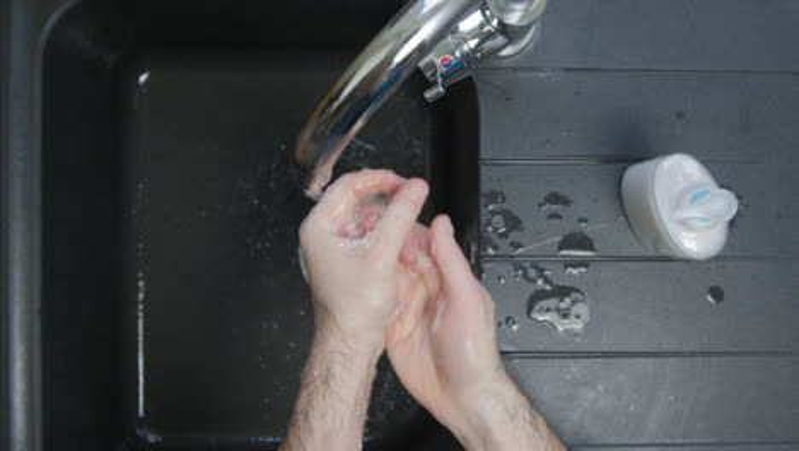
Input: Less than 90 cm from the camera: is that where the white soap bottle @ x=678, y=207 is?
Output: Yes
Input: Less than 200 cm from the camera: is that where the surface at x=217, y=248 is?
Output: Yes
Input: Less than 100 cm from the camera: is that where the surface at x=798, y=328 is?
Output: Yes
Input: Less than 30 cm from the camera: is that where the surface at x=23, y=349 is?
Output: No
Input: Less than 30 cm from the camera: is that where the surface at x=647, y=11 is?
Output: No
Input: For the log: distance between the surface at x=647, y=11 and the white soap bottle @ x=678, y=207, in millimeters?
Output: The distance of the surface at x=647, y=11 from the white soap bottle @ x=678, y=207 is about 214 mm.
